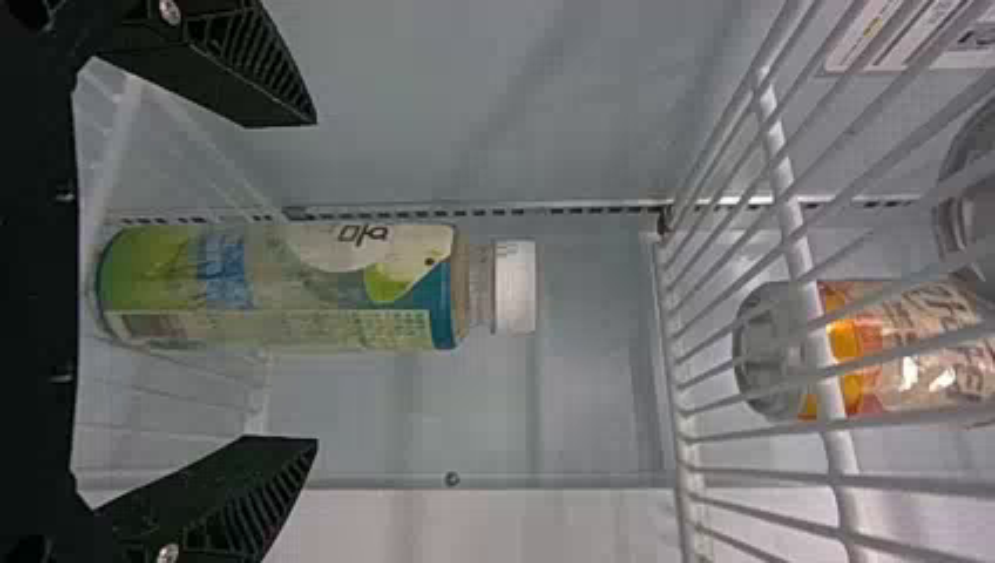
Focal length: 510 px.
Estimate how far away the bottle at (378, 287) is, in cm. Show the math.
Real size ≈ 17.4 cm
Opposite edges: (95, 287), (533, 287)
Size in pixels = 533 - 95 = 438 px
Distance from the camera = focal length × real size / size in pixels = 510 × 17.4 / 438 = 20.3 cm
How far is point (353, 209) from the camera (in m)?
0.370
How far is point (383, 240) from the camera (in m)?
0.201
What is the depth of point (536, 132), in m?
0.287
